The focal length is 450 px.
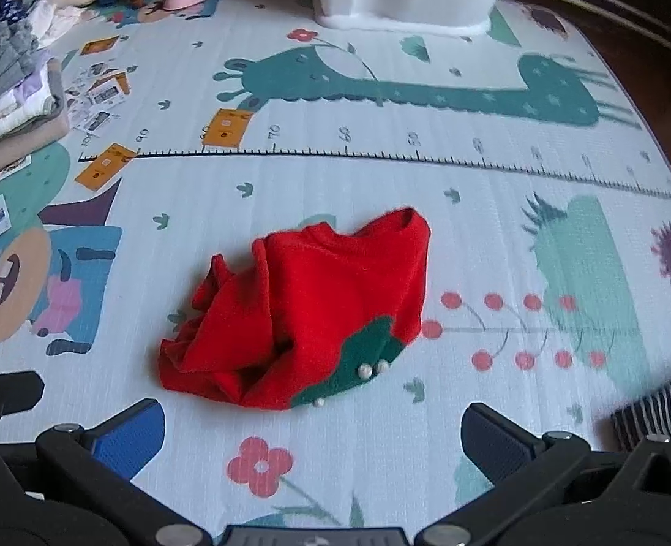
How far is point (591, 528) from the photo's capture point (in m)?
0.051

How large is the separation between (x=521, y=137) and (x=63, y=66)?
2.966ft

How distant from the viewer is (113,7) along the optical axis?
2.985ft

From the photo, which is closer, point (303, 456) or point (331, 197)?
point (303, 456)

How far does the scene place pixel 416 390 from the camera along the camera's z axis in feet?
1.488

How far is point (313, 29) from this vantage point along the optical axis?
82.5 cm

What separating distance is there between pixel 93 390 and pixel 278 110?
1.578 feet

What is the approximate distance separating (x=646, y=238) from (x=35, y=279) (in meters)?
0.877

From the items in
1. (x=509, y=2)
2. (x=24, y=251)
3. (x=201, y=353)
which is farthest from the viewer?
(x=509, y=2)

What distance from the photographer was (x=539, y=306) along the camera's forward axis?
51.5 centimetres

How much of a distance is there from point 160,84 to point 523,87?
666mm

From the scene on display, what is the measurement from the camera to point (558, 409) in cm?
44.7

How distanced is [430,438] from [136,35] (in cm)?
94.1

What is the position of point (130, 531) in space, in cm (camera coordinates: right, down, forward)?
(-2.9, 3.7, 5.3)

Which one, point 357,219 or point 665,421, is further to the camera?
point 357,219

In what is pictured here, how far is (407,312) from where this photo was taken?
1.516 feet

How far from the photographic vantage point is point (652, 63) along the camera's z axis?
0.950 m

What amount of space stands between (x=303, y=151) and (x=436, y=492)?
1.535 ft

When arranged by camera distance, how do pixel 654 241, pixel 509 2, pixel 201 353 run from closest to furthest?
pixel 201 353
pixel 654 241
pixel 509 2

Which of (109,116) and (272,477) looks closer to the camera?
(272,477)

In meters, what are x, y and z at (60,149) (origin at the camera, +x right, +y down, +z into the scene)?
(-0.441, -0.207, 0.623)

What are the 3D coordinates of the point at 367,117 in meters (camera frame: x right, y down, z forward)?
(0.051, -0.240, 0.676)

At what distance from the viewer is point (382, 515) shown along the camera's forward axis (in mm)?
384
